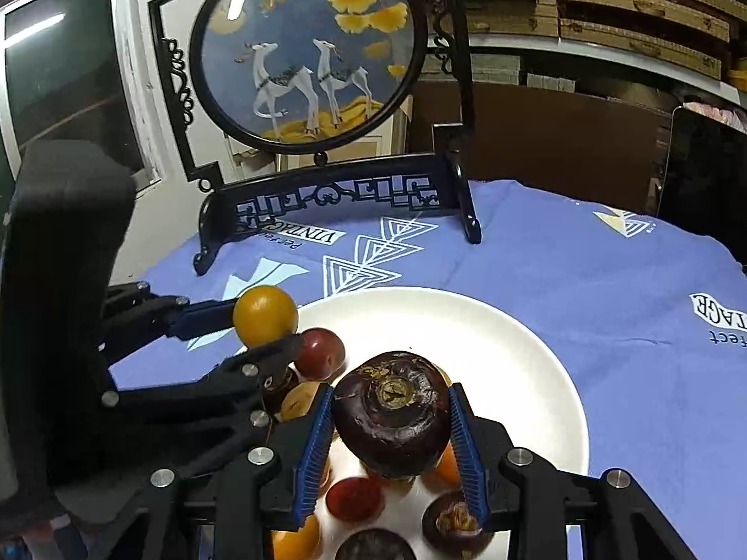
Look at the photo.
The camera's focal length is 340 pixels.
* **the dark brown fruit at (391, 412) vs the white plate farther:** The white plate
